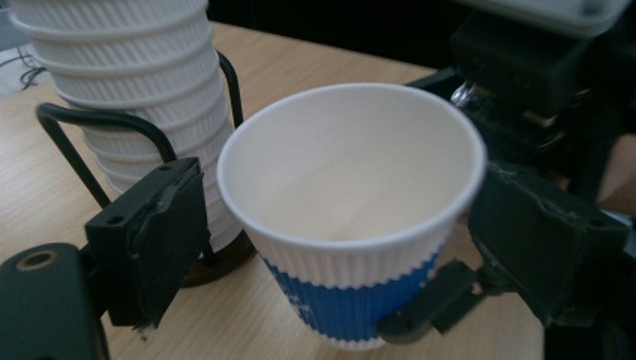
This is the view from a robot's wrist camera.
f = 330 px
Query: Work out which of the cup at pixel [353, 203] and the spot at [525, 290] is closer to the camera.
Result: In the depth comparison of the cup at pixel [353, 203] and the spot at [525, 290], the closer one is the spot at [525, 290].
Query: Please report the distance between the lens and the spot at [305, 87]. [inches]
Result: Along the camera's viewing axis, the spot at [305, 87] is 16.8 inches out.
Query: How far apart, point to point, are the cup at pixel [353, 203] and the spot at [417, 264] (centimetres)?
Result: distance from the cup at pixel [353, 203] to the spot at [417, 264] is roughly 4.7 centimetres
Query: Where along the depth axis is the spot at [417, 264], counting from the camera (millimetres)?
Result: The camera is separated from the spot at [417, 264] by 95 millimetres.
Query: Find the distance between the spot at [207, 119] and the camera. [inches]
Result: The camera is separated from the spot at [207, 119] by 6.8 inches.
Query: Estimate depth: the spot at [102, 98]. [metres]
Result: From the lens, the spot at [102, 98] is about 0.138 metres away.
